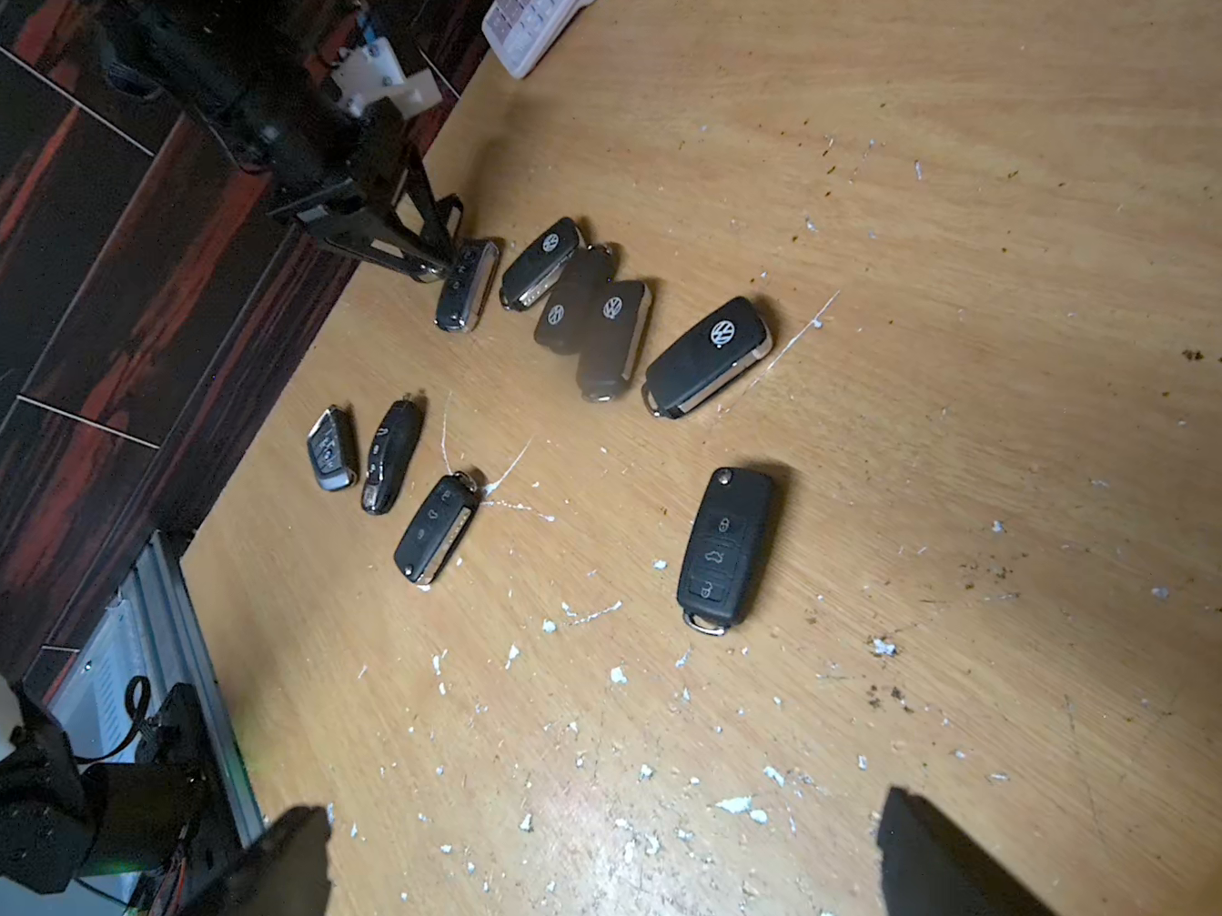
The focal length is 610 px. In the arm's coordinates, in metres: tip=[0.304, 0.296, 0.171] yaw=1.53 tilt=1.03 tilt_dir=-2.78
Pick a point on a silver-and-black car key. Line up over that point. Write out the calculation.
Silver-and-black car key: pixel (728, 341)
Where the gripper would land: (841, 818)
Offset right in the picture ~ -0.017 m
Offset up in the picture ~ 0.190 m
Picture right, in the arm's axes = (cos(yaw), sin(yaw)) = (cos(1.53), sin(1.53)) = (0.041, 0.999)
Picture up, in the arm's axes = (-sin(yaw), cos(yaw)) = (-0.999, 0.041)
Move = offset right * picture right + offset up * picture up = -0.017 * (0.041, 0.999) + 0.190 * (-0.999, 0.041) = (-0.191, -0.009) m
Target = tip + move = (0.304, 0.296) + (-0.191, -0.009) = (0.113, 0.287) m
Length of the move = sqrt((-0.191)**2 + (-0.009)**2) = 0.191 m
Lined up before moving (within 0.02 m)? 0.191 >= 0.02, so no
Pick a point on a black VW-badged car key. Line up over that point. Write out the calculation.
Black VW-badged car key: pixel (528, 280)
Where the gripper would land: (841, 818)
Offset right in the picture ~ -0.148 m
Offset up in the picture ~ 0.294 m
Picture right, in the arm's axes = (cos(yaw), sin(yaw)) = (cos(1.53), sin(1.53)) = (0.041, 0.999)
Picture up, in the arm's axes = (-sin(yaw), cos(yaw)) = (-0.999, 0.041)
Move = offset right * picture right + offset up * picture up = -0.148 * (0.041, 0.999) + 0.294 * (-0.999, 0.041) = (-0.300, -0.136) m
Target = tip + move = (0.304, 0.296) + (-0.300, -0.136) = (0.004, 0.160) m
Length of the move = sqrt((-0.300)**2 + (-0.136)**2) = 0.329 m
Lined up before moving (within 0.02 m)? 0.329 >= 0.02, so no
